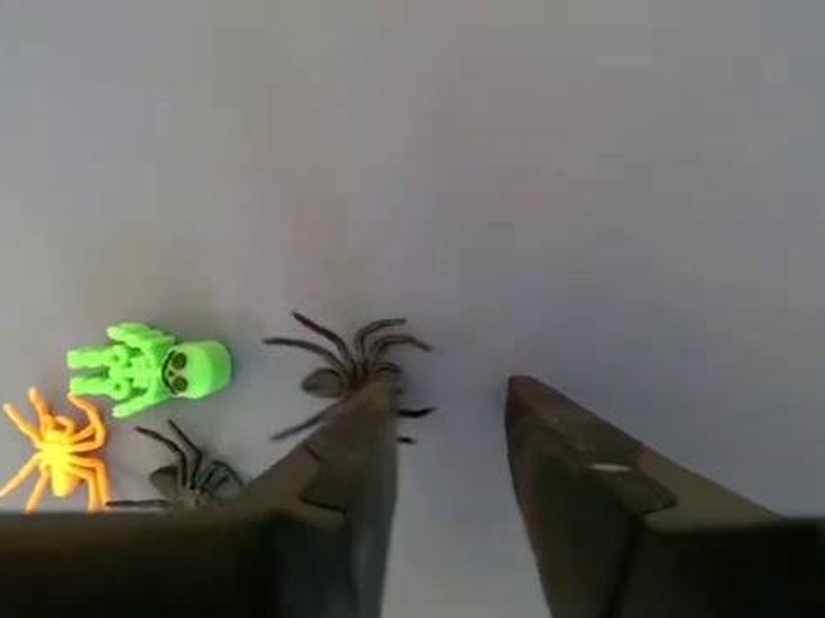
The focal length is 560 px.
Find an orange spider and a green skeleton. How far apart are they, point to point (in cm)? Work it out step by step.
Orange spider: at (57, 450), depth ≈ 12.6 cm
Green skeleton: at (157, 371), depth ≈ 11.4 cm
Gap in the image plane ≈ 3.4 cm
Depth gap = 12.6 - 11.4 = 1.2 cm
Straight-line distance = √(gap in the image plane² + depth gap²) = √(3.4² + 1.2²) = 3.6 cm
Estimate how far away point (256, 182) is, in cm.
11.3
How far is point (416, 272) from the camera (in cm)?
10.7
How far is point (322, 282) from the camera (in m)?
0.112
